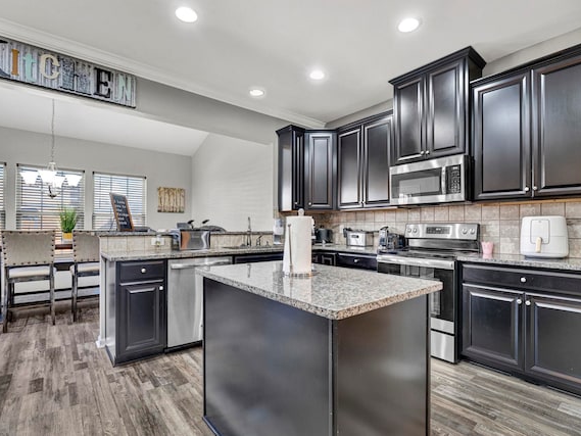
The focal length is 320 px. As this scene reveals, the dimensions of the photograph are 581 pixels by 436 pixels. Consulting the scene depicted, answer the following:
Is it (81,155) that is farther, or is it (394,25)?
(81,155)

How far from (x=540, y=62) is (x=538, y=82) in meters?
0.14

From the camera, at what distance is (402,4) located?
2105 millimetres

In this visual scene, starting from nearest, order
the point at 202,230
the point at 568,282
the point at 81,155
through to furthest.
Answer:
the point at 568,282, the point at 202,230, the point at 81,155

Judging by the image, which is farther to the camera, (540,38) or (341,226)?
(341,226)

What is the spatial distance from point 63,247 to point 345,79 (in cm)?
427

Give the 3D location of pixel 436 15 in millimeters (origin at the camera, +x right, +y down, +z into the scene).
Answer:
(1026, -1418, 2199)

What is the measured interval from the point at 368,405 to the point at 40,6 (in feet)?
10.0

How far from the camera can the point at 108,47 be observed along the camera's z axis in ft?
8.81

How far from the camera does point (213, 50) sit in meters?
2.72

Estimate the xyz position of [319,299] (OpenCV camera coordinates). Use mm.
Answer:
(104, 292, 1143)

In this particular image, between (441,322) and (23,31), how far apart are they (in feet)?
12.9

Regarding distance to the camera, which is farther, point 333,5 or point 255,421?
point 333,5

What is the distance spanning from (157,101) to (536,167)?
3.48 m

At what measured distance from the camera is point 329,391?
3.60ft

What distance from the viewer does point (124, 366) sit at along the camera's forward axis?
2693mm

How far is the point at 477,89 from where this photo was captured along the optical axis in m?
2.63

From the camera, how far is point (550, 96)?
226 centimetres

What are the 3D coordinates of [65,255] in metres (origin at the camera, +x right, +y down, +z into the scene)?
(-3.50, 0.59, 5.18)

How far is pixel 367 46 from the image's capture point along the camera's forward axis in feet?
8.57

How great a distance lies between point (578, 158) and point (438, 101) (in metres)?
1.16

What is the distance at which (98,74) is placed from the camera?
294 centimetres

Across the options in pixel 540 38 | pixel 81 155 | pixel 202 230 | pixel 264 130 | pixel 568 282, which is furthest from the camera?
pixel 81 155
